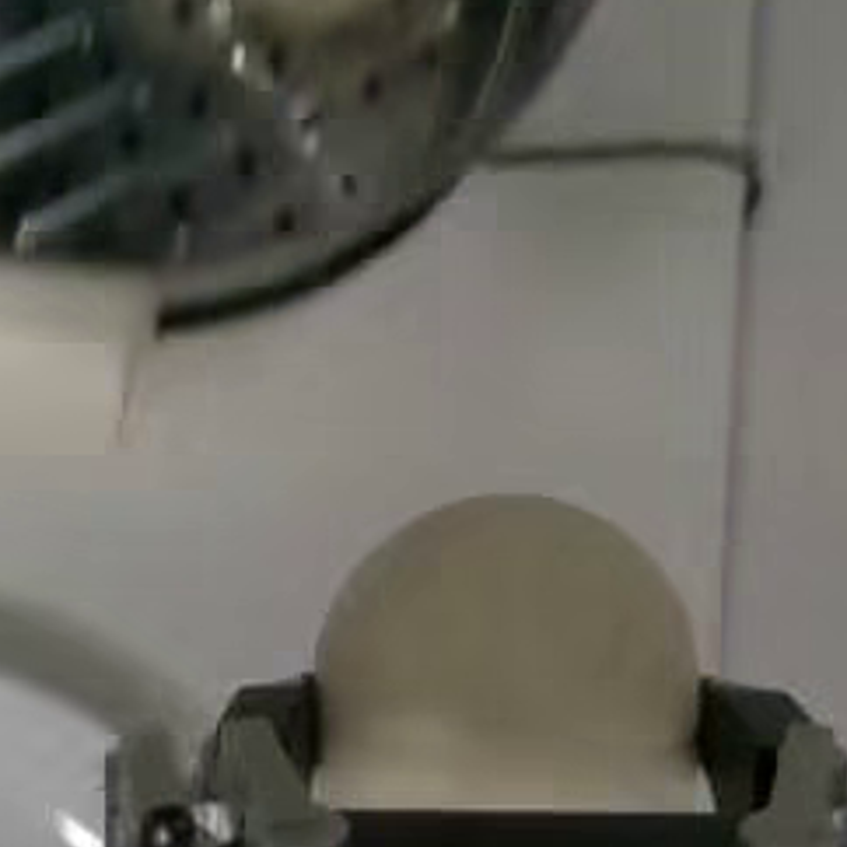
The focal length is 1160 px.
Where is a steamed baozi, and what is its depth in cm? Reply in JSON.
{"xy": [509, 656], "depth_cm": 22.1}
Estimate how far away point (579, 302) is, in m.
0.549
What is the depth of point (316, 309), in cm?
51.0
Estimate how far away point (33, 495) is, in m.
0.462
